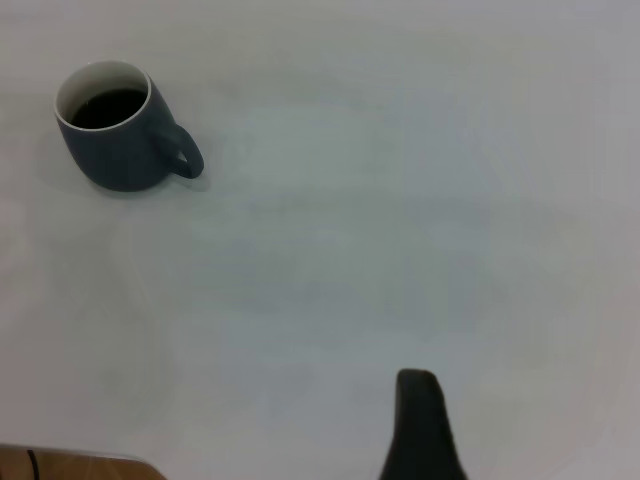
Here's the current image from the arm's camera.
1. Of the spot at (313, 435) and the spot at (278, 97), which lies nearer to the camera?
The spot at (313, 435), by the look of it.
2. Of the spot at (420, 75) and the cup at pixel (125, 155), which lies nearer to the camera?
The cup at pixel (125, 155), by the look of it.
3. Of the spot at (288, 191) and the spot at (267, 424), which lies nearer to the camera?
The spot at (267, 424), by the look of it.
4. Find the distance between the spot at (357, 398) and the camera. Roughly is fine.
About 47 centimeters from the camera.
5. Give the 3D distance separating the cup at pixel (125, 155) and the spot at (313, 435). Roughly is fine.
I'd say 28 centimeters.
6. What's the camera depth reading for the spot at (440, 377)? Roughly is fine.
I'd estimate 48 centimeters.
